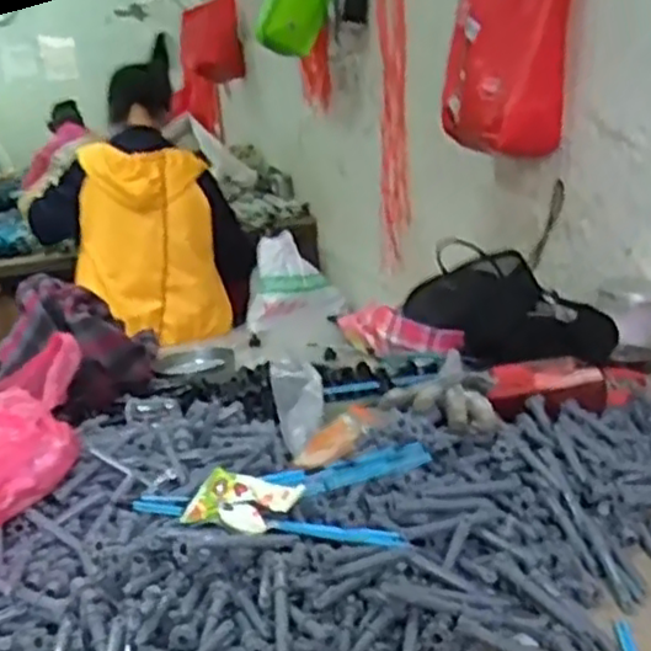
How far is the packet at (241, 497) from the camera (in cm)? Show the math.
Edges: (180, 521), (303, 486)
Actual span ≈ 11.6 cm
Apparent span = √((303 - 180)² + (521 - 486)²) = 128 px
Focal length ≈ 790 px
Depth = focal length × actual span / apparent span = 790 × 11.6 / 128 = 71.6 cm
